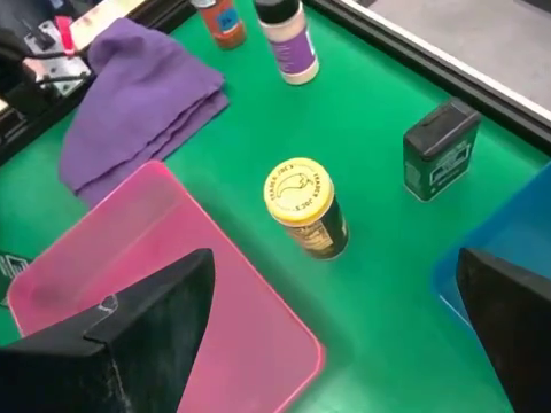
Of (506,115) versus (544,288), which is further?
(506,115)

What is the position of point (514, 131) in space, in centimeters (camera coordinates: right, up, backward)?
(23.0, 7.2, -33.7)

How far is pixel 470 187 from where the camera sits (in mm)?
333

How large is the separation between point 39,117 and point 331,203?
0.475 m

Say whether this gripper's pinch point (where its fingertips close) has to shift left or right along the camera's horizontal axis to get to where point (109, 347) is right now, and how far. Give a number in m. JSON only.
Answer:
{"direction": "left", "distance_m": 0.046}

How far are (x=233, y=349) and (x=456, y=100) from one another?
0.286 meters

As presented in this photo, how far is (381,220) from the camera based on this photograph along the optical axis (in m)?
0.350

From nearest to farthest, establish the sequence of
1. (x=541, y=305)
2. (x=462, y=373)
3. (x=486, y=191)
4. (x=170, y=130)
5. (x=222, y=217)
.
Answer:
(x=541, y=305) → (x=462, y=373) → (x=486, y=191) → (x=222, y=217) → (x=170, y=130)

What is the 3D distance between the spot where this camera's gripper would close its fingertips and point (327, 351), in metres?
0.239

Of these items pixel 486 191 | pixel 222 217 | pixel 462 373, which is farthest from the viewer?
pixel 222 217

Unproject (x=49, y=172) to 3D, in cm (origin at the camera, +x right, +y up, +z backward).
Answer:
(-29.4, 4.5, -51.7)

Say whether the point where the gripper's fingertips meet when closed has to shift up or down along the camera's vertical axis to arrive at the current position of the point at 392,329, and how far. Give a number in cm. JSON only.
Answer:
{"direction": "down", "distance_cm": 8.7}

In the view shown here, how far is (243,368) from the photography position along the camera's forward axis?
334 mm

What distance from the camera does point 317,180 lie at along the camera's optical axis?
26.5 cm

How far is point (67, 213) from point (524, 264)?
1.626 ft

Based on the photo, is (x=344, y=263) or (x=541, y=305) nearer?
(x=541, y=305)

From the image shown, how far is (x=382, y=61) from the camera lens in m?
0.421

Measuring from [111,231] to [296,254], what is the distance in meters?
0.191

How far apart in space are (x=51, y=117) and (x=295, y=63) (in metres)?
0.363

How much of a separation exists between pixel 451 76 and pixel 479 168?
4.13 inches

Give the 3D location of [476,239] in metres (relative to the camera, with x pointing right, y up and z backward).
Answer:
(0.156, -0.025, -0.275)

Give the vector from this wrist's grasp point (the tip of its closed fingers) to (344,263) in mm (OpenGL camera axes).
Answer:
(45, -35, -238)

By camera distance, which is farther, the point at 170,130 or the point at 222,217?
the point at 170,130

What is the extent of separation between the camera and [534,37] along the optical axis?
1.327m

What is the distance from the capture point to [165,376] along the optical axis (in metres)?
0.079

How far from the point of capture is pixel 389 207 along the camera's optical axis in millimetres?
352

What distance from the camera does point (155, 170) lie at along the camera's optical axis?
378mm
